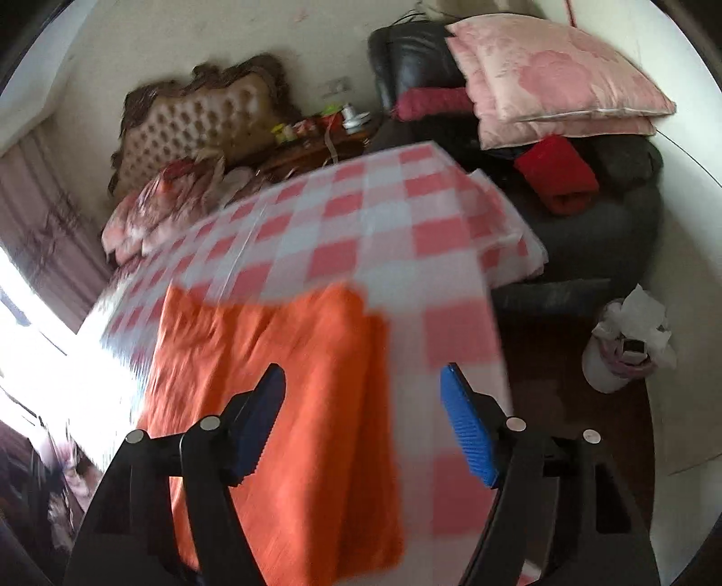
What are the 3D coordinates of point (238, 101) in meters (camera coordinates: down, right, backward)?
(-1.095, -0.684, -1.143)

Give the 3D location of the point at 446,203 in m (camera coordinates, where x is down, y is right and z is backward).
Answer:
(-0.109, 0.097, -0.296)

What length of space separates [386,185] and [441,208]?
10.7cm

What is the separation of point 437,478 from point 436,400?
52mm

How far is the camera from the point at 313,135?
3.798ft

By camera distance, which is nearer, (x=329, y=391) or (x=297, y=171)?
(x=329, y=391)

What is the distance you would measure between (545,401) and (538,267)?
1.396 ft

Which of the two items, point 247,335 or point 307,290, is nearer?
point 247,335

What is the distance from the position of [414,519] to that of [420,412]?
0.071 meters

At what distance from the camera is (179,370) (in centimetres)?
24.6

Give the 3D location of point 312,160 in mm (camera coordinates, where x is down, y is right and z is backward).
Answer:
(-589, -213, -1064)

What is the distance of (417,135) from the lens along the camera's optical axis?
0.721 m

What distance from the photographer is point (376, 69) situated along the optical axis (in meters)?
0.874

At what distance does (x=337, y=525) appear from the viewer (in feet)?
0.379

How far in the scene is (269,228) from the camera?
1.332 ft

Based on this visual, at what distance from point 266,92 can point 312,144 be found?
492 millimetres

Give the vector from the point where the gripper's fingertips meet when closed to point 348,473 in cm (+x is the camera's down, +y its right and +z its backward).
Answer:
(6.4, -0.9, -0.9)

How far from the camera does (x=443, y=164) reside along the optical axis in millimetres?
374

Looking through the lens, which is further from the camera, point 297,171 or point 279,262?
point 297,171

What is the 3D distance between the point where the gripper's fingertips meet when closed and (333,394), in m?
0.047

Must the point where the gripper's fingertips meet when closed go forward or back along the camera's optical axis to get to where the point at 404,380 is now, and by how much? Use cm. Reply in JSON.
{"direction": "forward", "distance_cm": 5.5}

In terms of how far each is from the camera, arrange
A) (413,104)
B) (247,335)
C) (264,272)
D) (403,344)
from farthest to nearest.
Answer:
1. (413,104)
2. (264,272)
3. (247,335)
4. (403,344)

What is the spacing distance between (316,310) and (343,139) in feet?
3.321

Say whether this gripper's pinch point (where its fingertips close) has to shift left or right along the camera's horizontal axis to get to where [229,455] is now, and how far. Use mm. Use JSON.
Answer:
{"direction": "left", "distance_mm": 38}

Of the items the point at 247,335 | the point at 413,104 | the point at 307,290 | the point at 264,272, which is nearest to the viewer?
the point at 247,335

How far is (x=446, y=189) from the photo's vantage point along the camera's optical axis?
1.031ft

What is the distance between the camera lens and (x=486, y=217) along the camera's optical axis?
480 millimetres
